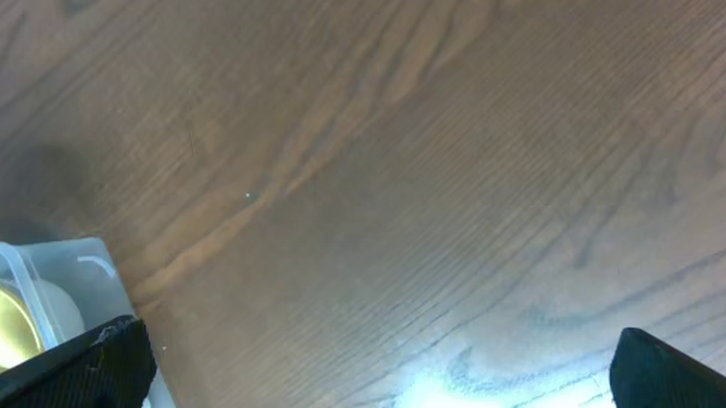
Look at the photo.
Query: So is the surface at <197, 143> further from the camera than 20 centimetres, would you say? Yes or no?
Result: yes
